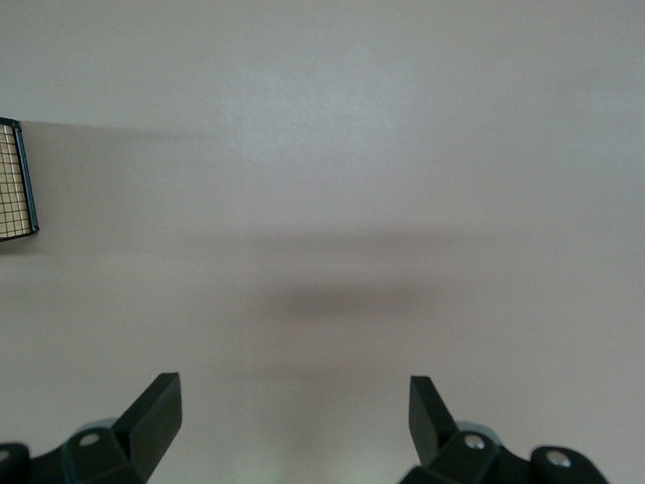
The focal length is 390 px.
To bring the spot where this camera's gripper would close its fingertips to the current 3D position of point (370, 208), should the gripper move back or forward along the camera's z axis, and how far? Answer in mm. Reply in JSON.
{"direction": "forward", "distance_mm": 385}

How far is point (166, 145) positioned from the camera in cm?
53.5

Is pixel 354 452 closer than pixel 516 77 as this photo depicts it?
No

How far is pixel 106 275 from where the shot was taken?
57.2 centimetres

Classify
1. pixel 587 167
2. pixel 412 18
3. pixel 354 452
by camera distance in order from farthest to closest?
1. pixel 354 452
2. pixel 587 167
3. pixel 412 18

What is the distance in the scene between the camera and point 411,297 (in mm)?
573

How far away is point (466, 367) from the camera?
593mm

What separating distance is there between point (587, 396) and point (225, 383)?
0.563 metres

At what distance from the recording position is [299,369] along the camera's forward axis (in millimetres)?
597

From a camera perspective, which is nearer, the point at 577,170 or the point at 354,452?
the point at 577,170

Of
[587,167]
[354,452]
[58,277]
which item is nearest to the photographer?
[587,167]

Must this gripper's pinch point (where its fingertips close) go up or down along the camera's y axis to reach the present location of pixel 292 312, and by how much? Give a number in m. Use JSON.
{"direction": "down", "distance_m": 0.042}

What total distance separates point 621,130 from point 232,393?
67.6 cm

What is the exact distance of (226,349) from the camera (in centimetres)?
59.2

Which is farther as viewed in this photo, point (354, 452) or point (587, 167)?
point (354, 452)

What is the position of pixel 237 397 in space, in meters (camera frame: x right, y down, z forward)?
(-0.137, 0.241, 0.607)

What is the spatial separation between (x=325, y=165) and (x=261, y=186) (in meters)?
0.093

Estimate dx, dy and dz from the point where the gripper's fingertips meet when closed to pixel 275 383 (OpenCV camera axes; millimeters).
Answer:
(-66, 157, 438)

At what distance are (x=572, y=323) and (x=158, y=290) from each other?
61.9cm

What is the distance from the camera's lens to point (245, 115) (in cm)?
52.7

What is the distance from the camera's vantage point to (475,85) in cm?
51.7

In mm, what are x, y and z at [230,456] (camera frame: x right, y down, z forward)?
(-154, 345, 628)

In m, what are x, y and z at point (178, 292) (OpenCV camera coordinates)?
(-0.216, 0.073, 0.576)

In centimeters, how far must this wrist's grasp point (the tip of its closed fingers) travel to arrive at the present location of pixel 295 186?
40.6

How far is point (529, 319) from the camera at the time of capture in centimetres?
57.8

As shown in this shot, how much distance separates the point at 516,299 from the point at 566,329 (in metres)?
0.093

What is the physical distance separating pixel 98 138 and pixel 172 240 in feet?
0.562
